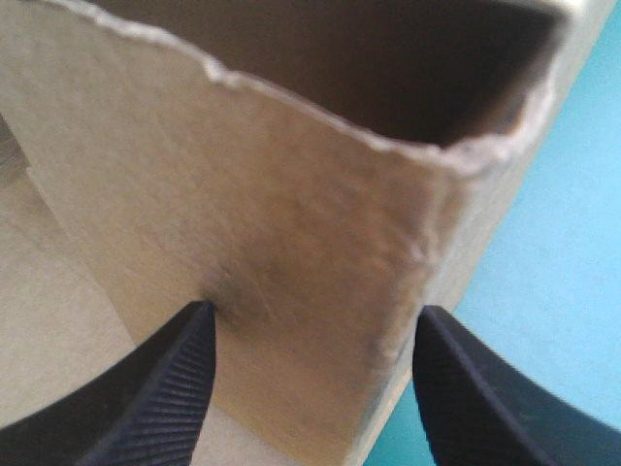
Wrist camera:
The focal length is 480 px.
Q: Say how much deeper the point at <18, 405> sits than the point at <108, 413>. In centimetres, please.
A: 17.6 centimetres
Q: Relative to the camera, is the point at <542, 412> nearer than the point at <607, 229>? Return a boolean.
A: True
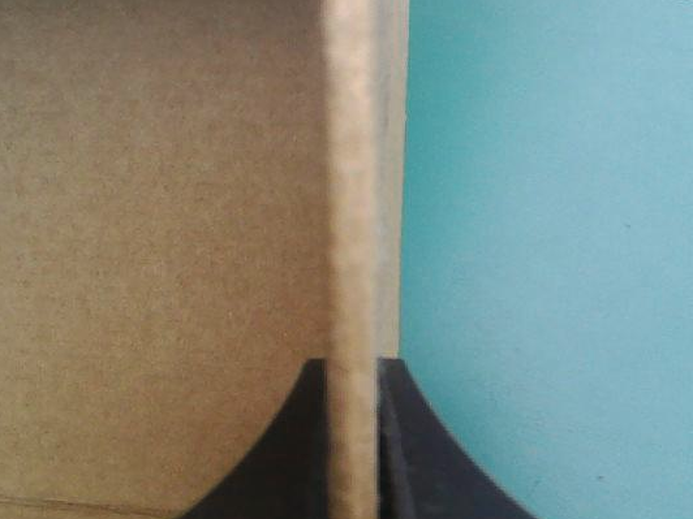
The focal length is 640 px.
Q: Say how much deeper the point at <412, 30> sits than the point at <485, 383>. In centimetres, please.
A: 12.5 centimetres
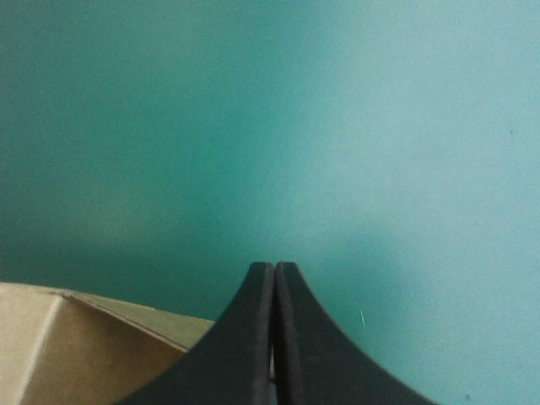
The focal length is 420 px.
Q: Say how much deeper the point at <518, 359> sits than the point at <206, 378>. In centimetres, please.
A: 18.8 centimetres
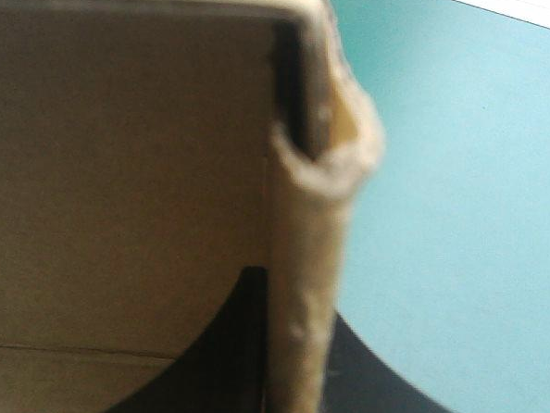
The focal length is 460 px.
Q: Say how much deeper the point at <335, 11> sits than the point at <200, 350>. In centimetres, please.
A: 31.1 centimetres
